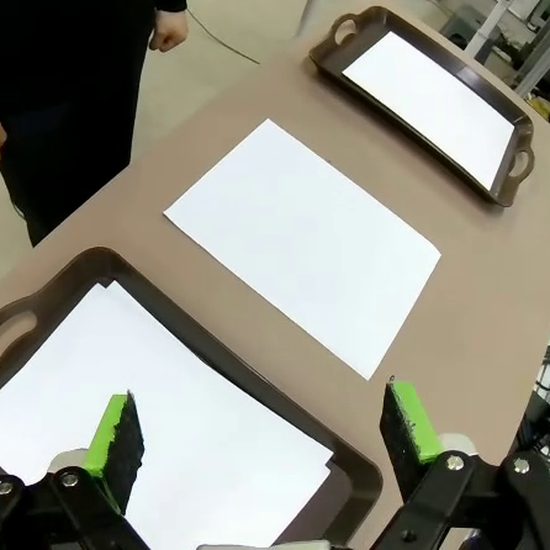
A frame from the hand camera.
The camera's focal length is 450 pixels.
At its longest, the white paper near (x=340, y=265) measures roughly 29.3 cm.
The distance between the lens and the tray near (x=332, y=56) is 66.7 cm.
